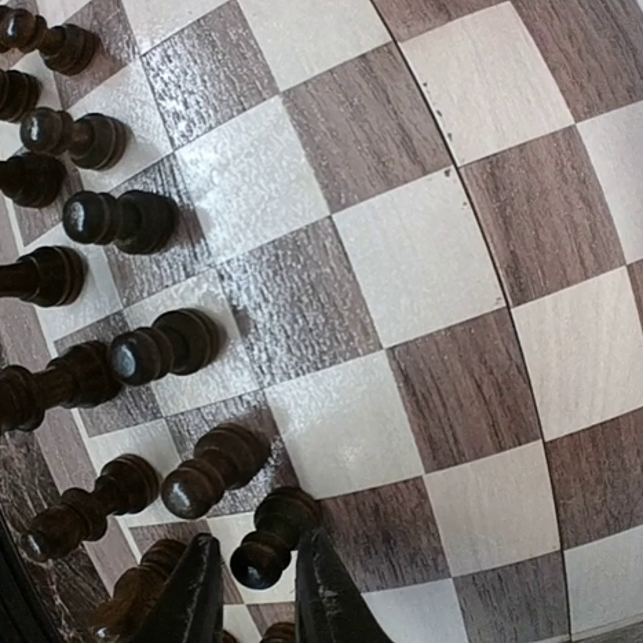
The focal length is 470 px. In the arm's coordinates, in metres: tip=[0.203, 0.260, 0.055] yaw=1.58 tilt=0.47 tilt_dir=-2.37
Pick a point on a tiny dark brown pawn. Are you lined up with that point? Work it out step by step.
Tiny dark brown pawn: pixel (232, 453)
Where the gripper would land: (258, 553)
Error right in the image ~ -0.010 m
Error up in the image ~ 0.019 m
Image right, in the arm's axes = (cos(yaw), sin(yaw)) = (cos(1.58), sin(1.58)) = (-0.009, 1.000)
Image up, in the arm's axes = (-sin(yaw), cos(yaw)) = (-1.000, -0.009)
Move = error right * image right + error up * image up = -0.010 * (-0.009, 1.000) + 0.019 * (-1.000, -0.009) = (-0.019, -0.010) m
Target = tip + move = (0.203, 0.260) + (-0.019, -0.010) = (0.184, 0.250) m
Length of the move = sqrt((-0.019)**2 + (-0.010)**2) = 0.021 m
Lined up (within 0.02 m)? 0.021 >= 0.02, so no
